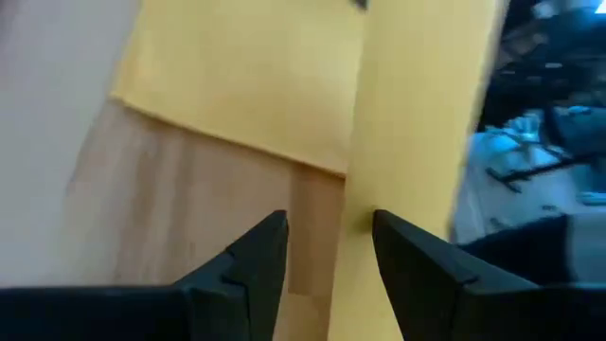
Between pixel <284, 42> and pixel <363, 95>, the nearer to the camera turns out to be pixel <363, 95>.
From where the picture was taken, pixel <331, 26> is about 0.35 meters away.
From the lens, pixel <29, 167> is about 0.14 meters away.
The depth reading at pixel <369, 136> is 0.12 meters.
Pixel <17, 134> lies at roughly 0.14 meters from the camera.
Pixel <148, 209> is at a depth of 0.17 meters.
